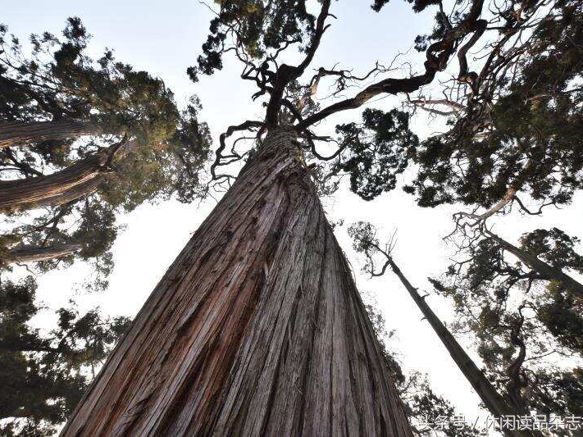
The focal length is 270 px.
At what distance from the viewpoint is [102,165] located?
6920 millimetres

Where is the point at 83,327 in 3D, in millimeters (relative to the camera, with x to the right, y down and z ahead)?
(-4687, 2448, 5781)

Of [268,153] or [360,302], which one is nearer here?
[360,302]

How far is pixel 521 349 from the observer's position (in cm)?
767

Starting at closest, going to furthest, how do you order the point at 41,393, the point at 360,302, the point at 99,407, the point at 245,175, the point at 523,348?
the point at 99,407 < the point at 360,302 < the point at 245,175 < the point at 41,393 < the point at 523,348

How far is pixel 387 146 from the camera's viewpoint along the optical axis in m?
6.36

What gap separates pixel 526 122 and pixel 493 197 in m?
1.47

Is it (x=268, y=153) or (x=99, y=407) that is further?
(x=268, y=153)

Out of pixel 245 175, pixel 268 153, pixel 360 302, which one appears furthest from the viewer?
pixel 268 153

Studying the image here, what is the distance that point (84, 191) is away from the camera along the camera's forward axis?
23.5ft

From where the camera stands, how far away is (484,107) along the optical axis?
186 inches

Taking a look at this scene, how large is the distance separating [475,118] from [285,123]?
353 centimetres

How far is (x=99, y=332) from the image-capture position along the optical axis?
20.0 ft

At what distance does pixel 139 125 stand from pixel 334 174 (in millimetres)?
4999

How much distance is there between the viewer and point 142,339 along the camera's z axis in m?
0.77

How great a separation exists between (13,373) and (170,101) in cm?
651

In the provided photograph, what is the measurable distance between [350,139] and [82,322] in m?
7.45

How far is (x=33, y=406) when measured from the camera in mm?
4882

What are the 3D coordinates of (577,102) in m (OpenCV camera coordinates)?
(5.41, -2.19, 5.29)

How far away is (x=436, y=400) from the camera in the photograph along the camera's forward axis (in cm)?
1232

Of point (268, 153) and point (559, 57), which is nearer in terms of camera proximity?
point (268, 153)

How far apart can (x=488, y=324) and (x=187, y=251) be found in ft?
39.1

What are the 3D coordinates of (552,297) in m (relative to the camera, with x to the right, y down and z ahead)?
(9.51, 2.88, 10.17)
